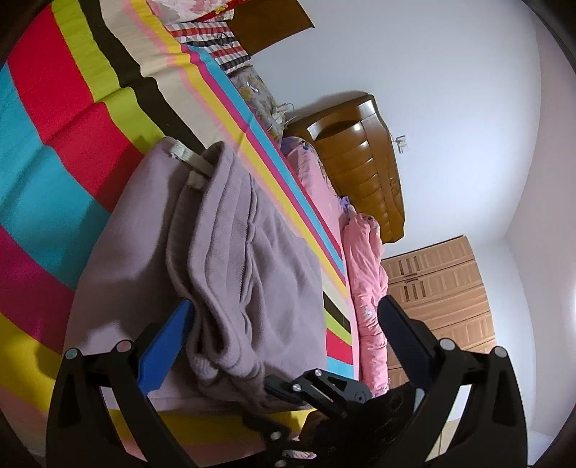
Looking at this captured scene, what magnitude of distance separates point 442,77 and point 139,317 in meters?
2.018

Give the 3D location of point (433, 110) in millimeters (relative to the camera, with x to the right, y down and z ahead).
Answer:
(1172, -1014, 1273)

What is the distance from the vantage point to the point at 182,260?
124 mm

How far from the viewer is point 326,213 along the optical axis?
4.085 feet

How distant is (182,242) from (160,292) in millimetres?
34

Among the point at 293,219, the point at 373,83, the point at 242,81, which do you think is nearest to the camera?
the point at 293,219

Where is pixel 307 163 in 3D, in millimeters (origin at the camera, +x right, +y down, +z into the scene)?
(114, -415, 1207)

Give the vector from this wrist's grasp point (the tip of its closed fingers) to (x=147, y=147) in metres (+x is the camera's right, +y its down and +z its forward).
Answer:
(-0.131, -0.120, 0.037)

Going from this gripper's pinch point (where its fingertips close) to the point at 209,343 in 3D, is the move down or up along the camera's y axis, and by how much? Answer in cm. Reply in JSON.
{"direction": "down", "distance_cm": 2.3}

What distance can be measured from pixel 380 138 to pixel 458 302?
6.639 ft

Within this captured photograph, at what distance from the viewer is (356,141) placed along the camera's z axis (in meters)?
1.452

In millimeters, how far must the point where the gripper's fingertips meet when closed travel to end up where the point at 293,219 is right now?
331

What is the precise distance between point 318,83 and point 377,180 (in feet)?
3.110

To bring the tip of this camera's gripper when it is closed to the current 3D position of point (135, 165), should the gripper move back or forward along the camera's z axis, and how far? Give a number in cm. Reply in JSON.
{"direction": "forward", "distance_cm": 2.3}

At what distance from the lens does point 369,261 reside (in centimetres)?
136.2

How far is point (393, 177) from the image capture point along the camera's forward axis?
1766 millimetres

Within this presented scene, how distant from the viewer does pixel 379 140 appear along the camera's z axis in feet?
4.871

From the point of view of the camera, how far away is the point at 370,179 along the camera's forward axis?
5.653 feet

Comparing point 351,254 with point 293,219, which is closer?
point 293,219

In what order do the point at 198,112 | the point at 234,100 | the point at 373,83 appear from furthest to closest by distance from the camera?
the point at 373,83 > the point at 234,100 > the point at 198,112

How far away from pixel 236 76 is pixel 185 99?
0.940 m

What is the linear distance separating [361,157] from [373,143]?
0.151 m

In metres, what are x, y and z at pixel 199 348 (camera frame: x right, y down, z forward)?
(-0.049, 0.062, 0.108)

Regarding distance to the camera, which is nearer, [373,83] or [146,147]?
[146,147]

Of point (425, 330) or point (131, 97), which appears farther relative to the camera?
point (131, 97)

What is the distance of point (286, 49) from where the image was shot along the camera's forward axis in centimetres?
103.6

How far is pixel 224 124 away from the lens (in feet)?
1.000
